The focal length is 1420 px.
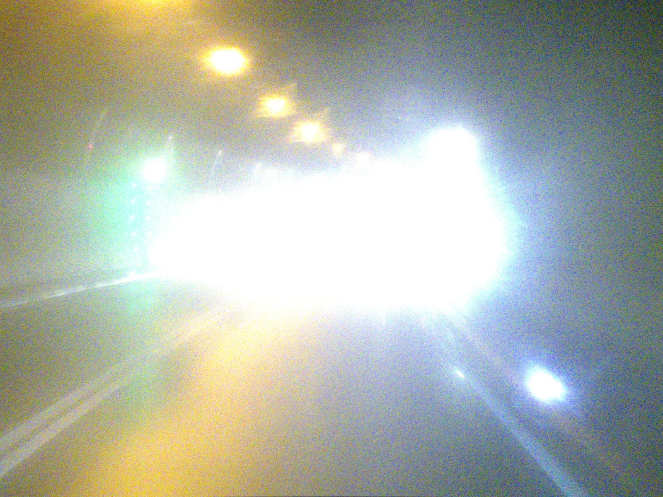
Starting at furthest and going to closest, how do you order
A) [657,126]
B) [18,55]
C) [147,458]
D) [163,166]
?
[163,166], [18,55], [657,126], [147,458]

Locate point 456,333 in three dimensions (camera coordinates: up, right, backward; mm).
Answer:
(-1159, 1718, -19586)

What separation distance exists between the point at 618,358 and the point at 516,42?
1029 cm

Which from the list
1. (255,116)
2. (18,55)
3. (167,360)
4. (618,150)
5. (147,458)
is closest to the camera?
(147,458)

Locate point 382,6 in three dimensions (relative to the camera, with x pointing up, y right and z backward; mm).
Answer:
(4014, 846, -23725)

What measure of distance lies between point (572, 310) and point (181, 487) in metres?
11.8

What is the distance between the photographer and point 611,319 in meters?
16.1

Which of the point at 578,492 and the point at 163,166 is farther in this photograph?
the point at 163,166

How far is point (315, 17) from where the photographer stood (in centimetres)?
2492

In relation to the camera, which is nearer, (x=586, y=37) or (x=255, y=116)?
(x=586, y=37)

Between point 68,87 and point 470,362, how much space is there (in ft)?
60.7

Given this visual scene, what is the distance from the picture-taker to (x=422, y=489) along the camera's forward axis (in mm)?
8121

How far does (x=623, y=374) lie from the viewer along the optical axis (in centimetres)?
1313

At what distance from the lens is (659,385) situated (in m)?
12.3

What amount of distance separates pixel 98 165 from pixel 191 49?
9.26 meters

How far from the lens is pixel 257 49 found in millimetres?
29052

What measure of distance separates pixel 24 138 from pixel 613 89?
673 inches

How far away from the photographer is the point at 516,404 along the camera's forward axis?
12.0 meters

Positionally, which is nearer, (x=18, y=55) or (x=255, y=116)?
(x=18, y=55)

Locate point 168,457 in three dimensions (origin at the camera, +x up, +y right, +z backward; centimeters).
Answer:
(-135, -106, -923)

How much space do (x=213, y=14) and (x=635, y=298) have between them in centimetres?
1082

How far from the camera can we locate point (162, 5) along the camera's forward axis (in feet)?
75.0

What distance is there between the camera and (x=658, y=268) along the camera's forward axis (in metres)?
14.4
